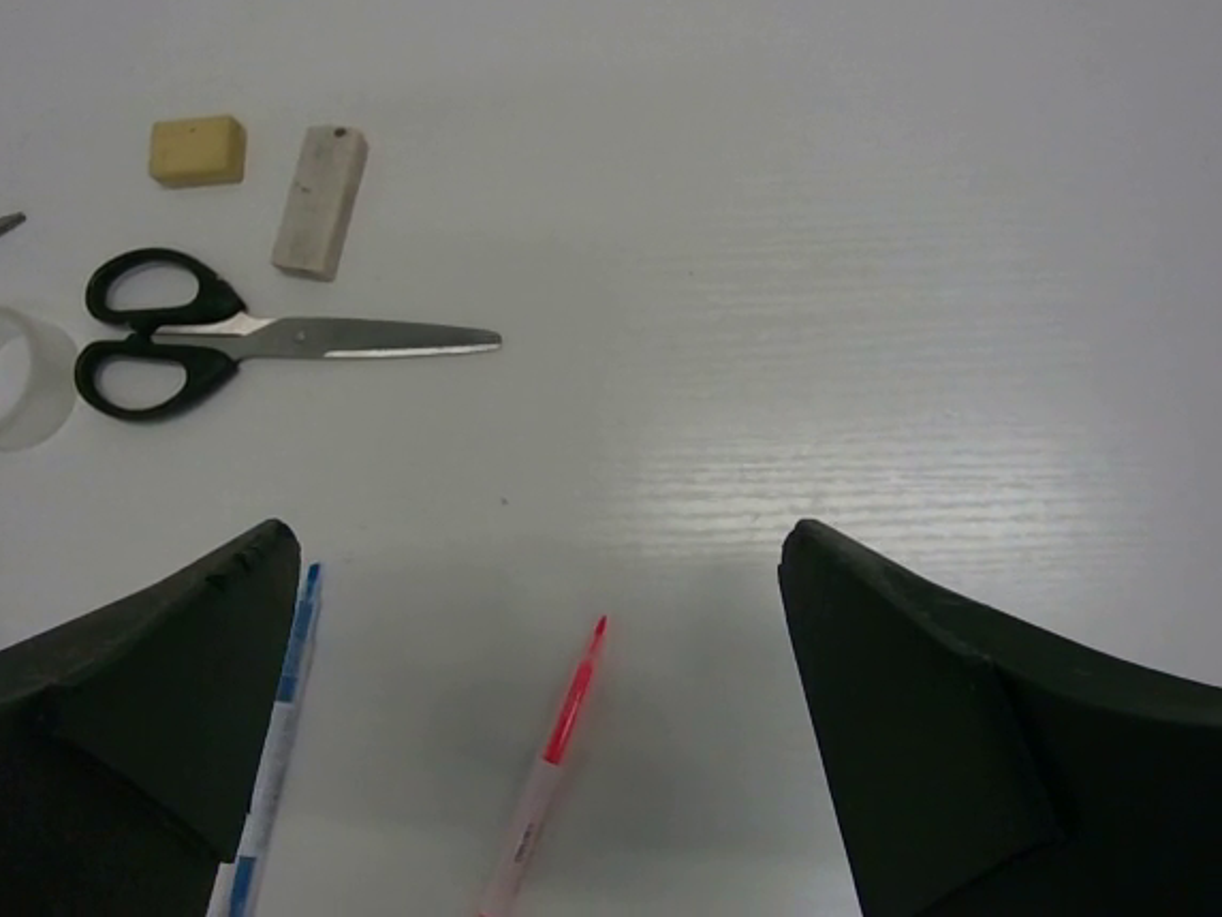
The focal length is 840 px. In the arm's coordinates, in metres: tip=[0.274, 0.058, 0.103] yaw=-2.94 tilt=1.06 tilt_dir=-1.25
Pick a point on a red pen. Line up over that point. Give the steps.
Red pen: at (552, 751)
Where the gripper would land: (623, 561)
Error right in the image ≈ -0.023 m
Error up in the image ≈ -0.056 m
Image right, in the arm's axes = (cos(yaw), sin(yaw)) = (cos(-2.94), sin(-2.94)) = (-0.980, -0.200)
Image up, in the arm's axes = (-sin(yaw), cos(yaw)) = (0.200, -0.980)
Move = error right × image right + error up × image up = -0.023 × (-0.980, -0.200) + (-0.056) × (0.200, -0.980) = (0.011, 0.059) m
New position = tip + move = (0.274, 0.058) + (0.011, 0.059) = (0.285, 0.117) m
Distance to move = √(0.011² + 0.059²) = 0.060 m
Lined up before moving (within 0.02 m)? 0.060 ≥ 0.02, so no
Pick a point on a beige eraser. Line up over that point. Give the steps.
Beige eraser: at (197, 150)
Where the gripper would land: (623, 561)
Error right in the image ≈ -0.151 m
Error up in the image ≈ 0.150 m
Image right, in the arm's axes = (cos(yaw), sin(yaw)) = (cos(-2.94), sin(-2.94)) = (-0.980, -0.200)
Image up, in the arm's axes = (-sin(yaw), cos(yaw)) = (0.200, -0.980)
Move = error right × image right + error up × image up = -0.151 × (-0.980, -0.200) + 0.150 × (0.200, -0.980) = (0.178, -0.117) m
New position = tip + move = (0.274, 0.058) + (0.178, -0.117) = (0.452, -0.059) m
Distance to move = √(0.178² + (-0.117)²) = 0.213 m
Lined up before moving (within 0.02 m)? 0.213 ≥ 0.02, so no
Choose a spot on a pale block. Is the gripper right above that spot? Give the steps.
Pale block: at (319, 201)
Where the gripper would land: (623, 561)
Error right in the image ≈ -0.102 m
Error up in the image ≈ 0.125 m
Image right, in the arm's axes = (cos(yaw), sin(yaw)) = (cos(-2.94), sin(-2.94)) = (-0.980, -0.200)
Image up, in the arm's axes = (-sin(yaw), cos(yaw)) = (0.200, -0.980)
Move = error right × image right + error up × image up = -0.102 × (-0.980, -0.200) + 0.125 × (0.200, -0.980) = (0.125, -0.102) m
New position = tip + move = (0.274, 0.058) + (0.125, -0.102) = (0.399, -0.044) m
Distance to move = √(0.125² + (-0.102)²) = 0.161 m
Lined up (within 0.02 m)? 0.161 ≥ 0.02, so no
